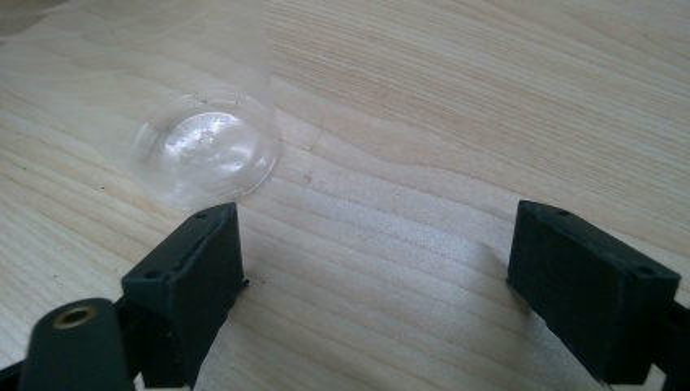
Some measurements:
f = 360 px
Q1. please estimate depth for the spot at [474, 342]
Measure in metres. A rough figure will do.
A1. 0.09 metres

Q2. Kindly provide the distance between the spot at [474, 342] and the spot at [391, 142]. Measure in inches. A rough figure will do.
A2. 3 inches

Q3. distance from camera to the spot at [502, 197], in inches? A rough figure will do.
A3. 5 inches

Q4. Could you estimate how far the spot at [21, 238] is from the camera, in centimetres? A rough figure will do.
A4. 11 centimetres

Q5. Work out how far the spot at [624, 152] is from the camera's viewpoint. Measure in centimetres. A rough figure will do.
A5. 12 centimetres

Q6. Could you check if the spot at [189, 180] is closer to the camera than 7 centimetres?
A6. no

